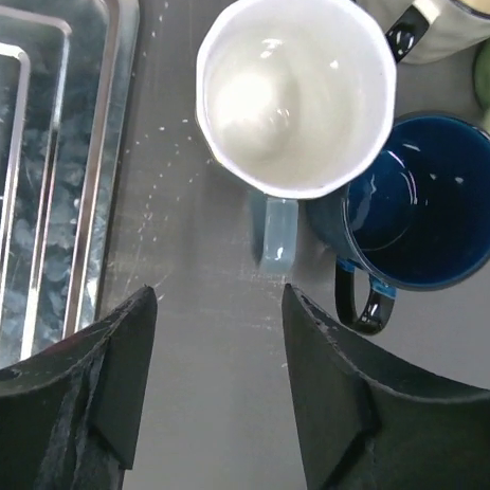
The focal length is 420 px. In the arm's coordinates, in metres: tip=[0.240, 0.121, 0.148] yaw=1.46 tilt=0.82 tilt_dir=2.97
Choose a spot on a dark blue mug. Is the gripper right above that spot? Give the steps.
Dark blue mug: at (421, 220)
Where the gripper would land: (208, 259)
Gap right in the image ≈ 0.140 m
Gap up in the image ≈ 0.028 m
Image right, in the arm's axes = (cos(yaw), sin(yaw)) = (cos(1.46), sin(1.46)) = (0.111, 0.994)
Image up, in the arm's axes = (-sin(yaw), cos(yaw)) = (-0.994, 0.111)
Move = gap right × image right + gap up × image up = 0.140 × (0.111, 0.994) + 0.028 × (-0.994, 0.111) = (-0.012, 0.142) m
New position = tip + move = (0.240, 0.121) + (-0.012, 0.142) = (0.228, 0.263) m
Distance to move = √((-0.012)² + 0.142²) = 0.143 m
Lined up (within 0.02 m)? 0.143 ≥ 0.02, so no
